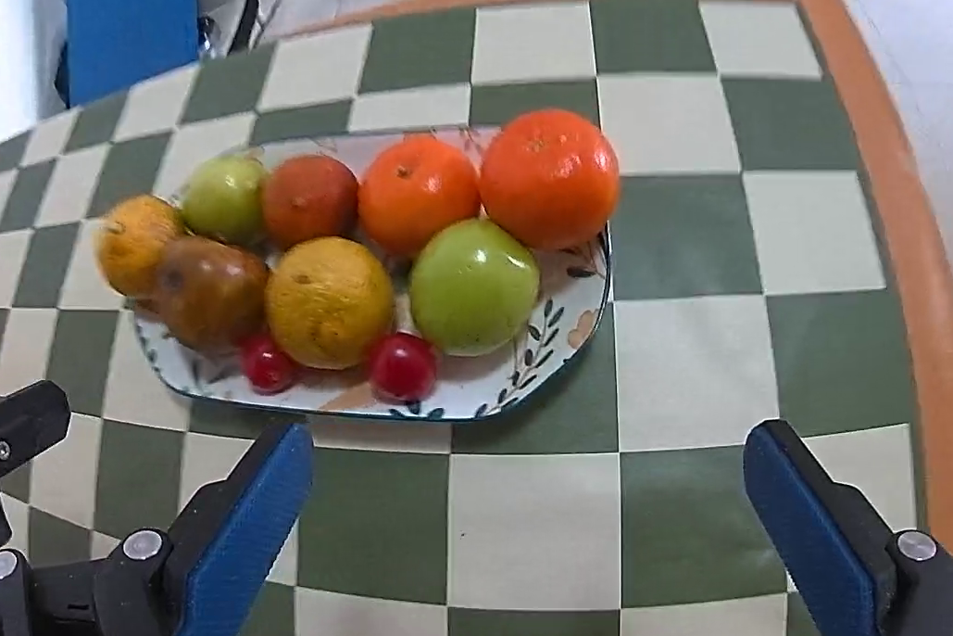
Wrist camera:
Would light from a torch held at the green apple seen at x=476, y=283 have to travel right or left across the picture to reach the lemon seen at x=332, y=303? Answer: Left
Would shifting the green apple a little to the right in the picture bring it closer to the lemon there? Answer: No
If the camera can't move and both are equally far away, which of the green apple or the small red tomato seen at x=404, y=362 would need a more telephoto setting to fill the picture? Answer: The small red tomato
